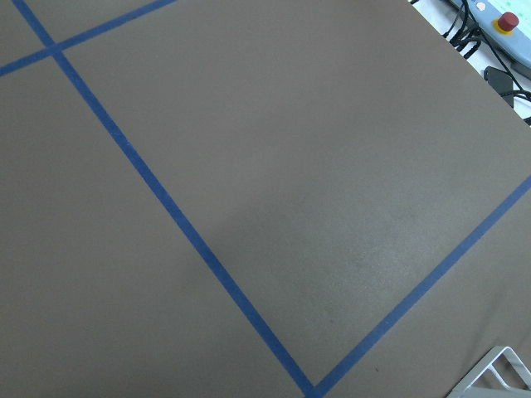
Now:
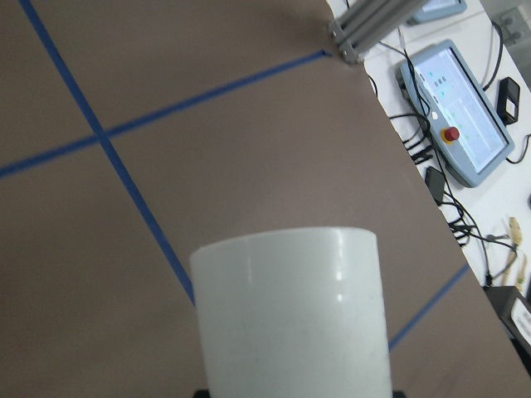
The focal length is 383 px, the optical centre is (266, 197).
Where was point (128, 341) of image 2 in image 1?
[90, 252]
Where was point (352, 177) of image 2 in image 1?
[364, 65]
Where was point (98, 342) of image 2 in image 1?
[55, 254]
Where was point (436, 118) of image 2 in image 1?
[483, 8]
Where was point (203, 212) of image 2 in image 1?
[174, 115]
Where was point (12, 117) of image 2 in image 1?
out of view
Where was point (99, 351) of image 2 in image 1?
[57, 263]
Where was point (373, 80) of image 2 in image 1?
out of view
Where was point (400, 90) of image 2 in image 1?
out of view
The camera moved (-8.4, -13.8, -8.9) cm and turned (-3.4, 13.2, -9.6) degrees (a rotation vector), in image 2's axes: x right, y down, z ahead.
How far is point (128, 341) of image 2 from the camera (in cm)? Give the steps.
In image 1: (90, 252)
Lens distortion: small
With the camera's turn undone = (90, 252) rotated by (3.4, -13.2, 9.6) degrees = (-37, 193)
Disparity in x = -37 - 128 = -165 px
Pixels from centre = -37 - 266 = -303 px
Depth = (focal length * move right - pixels from centre * move ahead) / disparity = (383 * (-8.4) - (-303) * (-8.9)) / (-165) = (-3217.2 - 2696.7) / (-165) = -5913.9 / (-165) = 35.8 cm
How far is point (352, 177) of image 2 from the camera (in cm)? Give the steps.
In image 1: (364, 65)
Lens distortion: small
With the camera's turn undone = (364, 65) rotated by (3.4, -13.2, 9.6) degrees = (297, 55)
Disparity in y = 55 - 177 = -122 px
Pixels from centre = 55 - 197 = -142 px
Depth = (focal length * move down - pixels from centre * move ahead) / disparity = (383 * (-13.8) - (-142) * (-8.9)) / (-122) = (-5285.4 - 1263.8) / (-122) = -6549.2 / (-122) = 53.7 cm
